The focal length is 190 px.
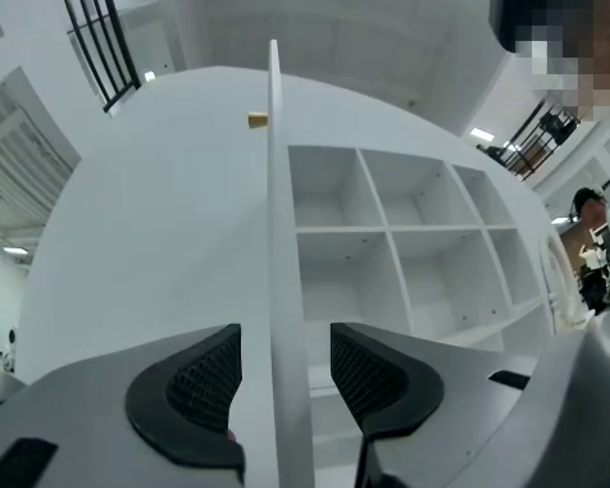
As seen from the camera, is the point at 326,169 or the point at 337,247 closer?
the point at 337,247

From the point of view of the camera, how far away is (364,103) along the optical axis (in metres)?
1.273

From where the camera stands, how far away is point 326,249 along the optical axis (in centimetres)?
53.7

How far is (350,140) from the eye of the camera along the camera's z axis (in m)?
0.992

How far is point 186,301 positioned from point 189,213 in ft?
1.111

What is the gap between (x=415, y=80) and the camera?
3.248 m

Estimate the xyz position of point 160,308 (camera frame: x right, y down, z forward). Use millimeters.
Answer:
(-453, 214, 507)

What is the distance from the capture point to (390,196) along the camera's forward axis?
2.755ft

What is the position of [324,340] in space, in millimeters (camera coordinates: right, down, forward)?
(64, 290, 559)

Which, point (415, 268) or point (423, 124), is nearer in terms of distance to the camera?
point (415, 268)

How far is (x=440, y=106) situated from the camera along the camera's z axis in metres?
3.344

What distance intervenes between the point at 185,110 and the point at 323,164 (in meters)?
1.103

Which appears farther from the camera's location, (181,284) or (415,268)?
(415,268)

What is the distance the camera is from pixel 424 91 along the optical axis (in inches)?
136.82

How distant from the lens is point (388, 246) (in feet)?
1.519

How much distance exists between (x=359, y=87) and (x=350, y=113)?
3591 millimetres

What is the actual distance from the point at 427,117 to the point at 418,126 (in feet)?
12.945
